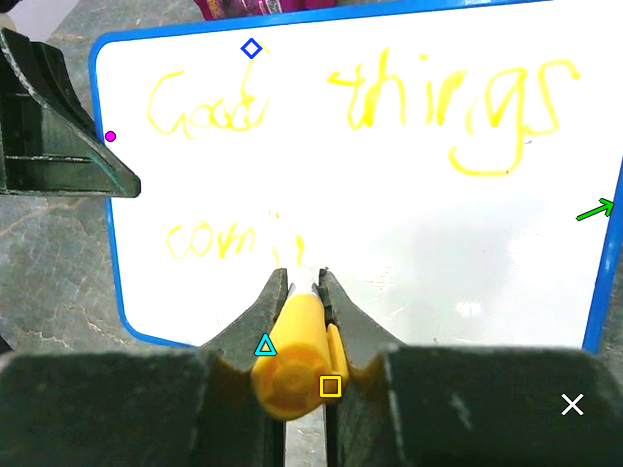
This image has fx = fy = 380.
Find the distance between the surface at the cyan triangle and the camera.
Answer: 0.073 m
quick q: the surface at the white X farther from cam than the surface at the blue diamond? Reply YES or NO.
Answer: NO
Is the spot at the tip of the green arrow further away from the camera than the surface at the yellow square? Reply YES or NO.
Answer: YES
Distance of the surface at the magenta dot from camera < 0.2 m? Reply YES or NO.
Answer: NO
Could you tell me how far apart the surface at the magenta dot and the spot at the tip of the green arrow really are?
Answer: 0.283 m
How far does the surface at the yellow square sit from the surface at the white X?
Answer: 0.043 m
